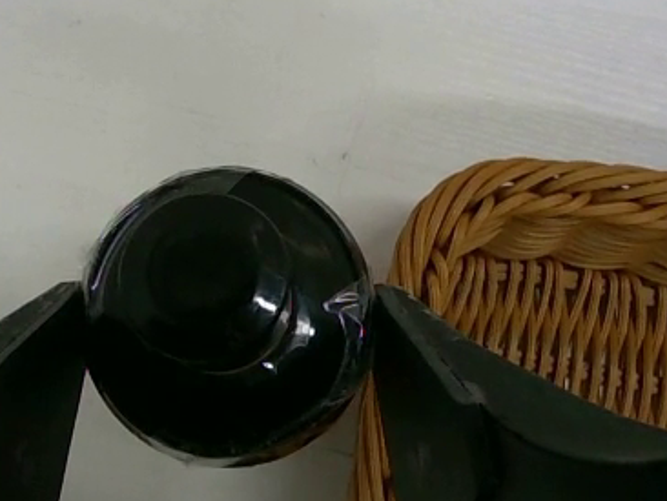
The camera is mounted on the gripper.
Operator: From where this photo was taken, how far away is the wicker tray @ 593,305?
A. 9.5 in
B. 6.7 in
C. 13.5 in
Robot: A
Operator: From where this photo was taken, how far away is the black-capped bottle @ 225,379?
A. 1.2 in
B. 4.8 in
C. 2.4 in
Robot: B
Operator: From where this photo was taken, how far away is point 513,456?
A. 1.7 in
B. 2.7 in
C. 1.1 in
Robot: B
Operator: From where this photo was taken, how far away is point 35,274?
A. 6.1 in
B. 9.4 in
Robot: B
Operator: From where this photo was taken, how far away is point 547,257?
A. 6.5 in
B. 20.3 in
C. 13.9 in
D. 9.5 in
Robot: D
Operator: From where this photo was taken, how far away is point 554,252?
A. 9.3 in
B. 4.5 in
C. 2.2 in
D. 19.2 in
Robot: A
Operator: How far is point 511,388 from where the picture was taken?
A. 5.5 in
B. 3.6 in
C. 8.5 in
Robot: B
